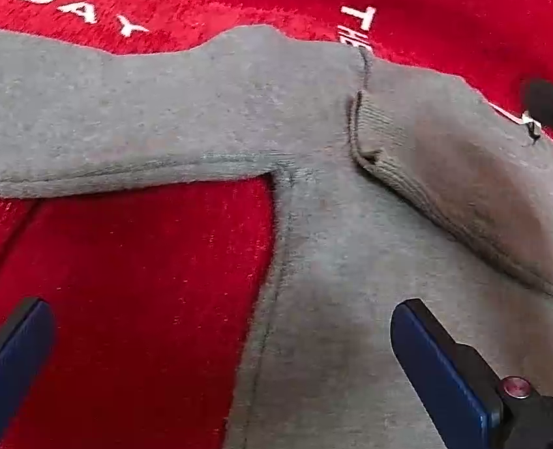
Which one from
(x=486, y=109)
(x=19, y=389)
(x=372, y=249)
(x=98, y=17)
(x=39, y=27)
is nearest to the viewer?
(x=19, y=389)

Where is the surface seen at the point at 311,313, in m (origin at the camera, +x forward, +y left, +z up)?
(0.153, -0.014, -0.035)

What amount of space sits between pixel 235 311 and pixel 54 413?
0.080 metres

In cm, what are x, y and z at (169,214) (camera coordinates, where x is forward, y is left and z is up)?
(17.5, 4.7, 0.4)

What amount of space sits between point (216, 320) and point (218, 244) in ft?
0.115

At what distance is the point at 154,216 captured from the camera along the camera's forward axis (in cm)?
17.3

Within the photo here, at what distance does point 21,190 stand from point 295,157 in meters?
0.126

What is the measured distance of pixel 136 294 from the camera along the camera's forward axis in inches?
5.94

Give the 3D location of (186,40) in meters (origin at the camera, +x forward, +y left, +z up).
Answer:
(0.302, 0.072, 0.152)

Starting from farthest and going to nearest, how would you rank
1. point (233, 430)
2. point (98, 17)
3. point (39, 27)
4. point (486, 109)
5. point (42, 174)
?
point (486, 109)
point (98, 17)
point (39, 27)
point (42, 174)
point (233, 430)

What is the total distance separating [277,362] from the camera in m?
0.140

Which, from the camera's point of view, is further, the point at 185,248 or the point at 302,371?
the point at 185,248

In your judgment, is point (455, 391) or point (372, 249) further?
point (372, 249)

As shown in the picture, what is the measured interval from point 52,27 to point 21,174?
144mm

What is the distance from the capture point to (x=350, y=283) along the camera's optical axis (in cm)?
16.8

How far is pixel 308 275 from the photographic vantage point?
0.525ft

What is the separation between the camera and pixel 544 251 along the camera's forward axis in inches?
9.20

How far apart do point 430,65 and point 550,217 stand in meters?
0.209

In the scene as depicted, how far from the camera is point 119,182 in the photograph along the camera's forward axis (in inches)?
6.20

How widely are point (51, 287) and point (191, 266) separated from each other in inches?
2.36

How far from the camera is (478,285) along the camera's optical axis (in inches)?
7.76

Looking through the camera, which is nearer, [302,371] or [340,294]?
[302,371]

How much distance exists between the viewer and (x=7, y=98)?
0.172 metres
